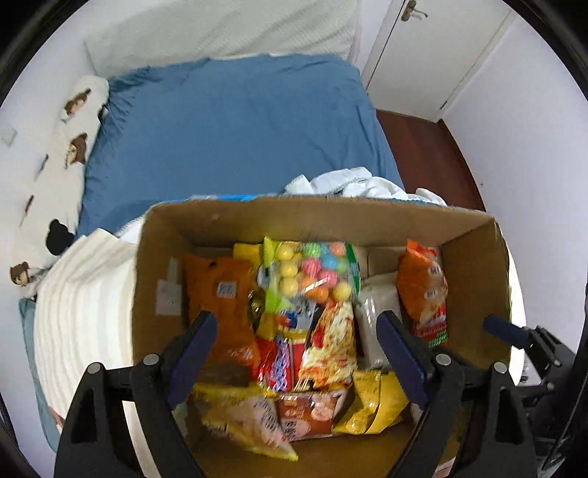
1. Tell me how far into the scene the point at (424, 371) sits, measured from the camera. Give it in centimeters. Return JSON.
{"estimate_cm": 7}
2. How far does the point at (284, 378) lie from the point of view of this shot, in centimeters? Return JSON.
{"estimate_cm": 19}
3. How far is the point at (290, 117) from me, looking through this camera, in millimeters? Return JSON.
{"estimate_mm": 737}
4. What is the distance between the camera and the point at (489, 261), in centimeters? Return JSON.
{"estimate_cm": 18}
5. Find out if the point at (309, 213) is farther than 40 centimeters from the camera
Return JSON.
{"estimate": false}
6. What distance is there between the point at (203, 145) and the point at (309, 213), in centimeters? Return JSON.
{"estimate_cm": 70}
